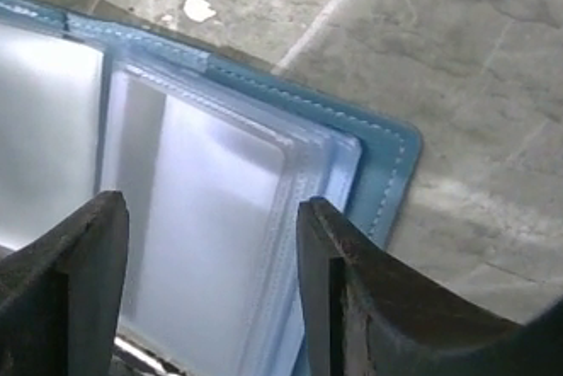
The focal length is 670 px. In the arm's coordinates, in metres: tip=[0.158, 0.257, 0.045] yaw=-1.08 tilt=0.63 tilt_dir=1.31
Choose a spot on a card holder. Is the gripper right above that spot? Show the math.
Card holder: pixel (199, 96)
Going straight down, the gripper lands at: (281, 144)
Offset right in the image ≈ -0.025 m
Offset up in the image ≈ 0.009 m
Image right, in the arm's axes = (cos(yaw), sin(yaw)) = (cos(-1.08), sin(-1.08)) = (0.471, -0.882)
Image up, in the arm's axes = (-sin(yaw), cos(yaw)) = (0.882, 0.471)
Move = offset right × image right + offset up × image up = -0.025 × (0.471, -0.882) + 0.009 × (0.882, 0.471) = (-0.004, 0.026) m
Target = tip + move = (0.158, 0.257) + (-0.004, 0.026) = (0.154, 0.283) m
Length of the move = √((-0.004)² + 0.026²) = 0.026 m
Lined up (within 0.02 m)? 0.026 ≥ 0.02, so no
